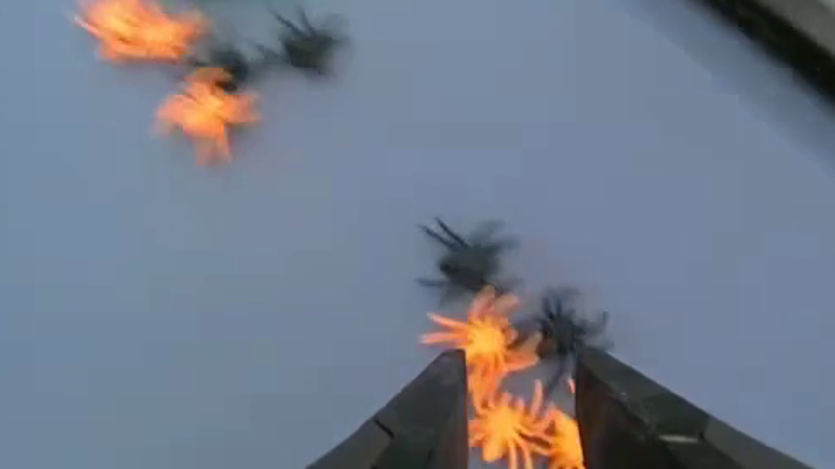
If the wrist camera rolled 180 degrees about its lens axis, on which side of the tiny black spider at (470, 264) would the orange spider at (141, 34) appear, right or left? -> right
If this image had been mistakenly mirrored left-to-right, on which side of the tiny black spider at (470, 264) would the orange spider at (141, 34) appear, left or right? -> right
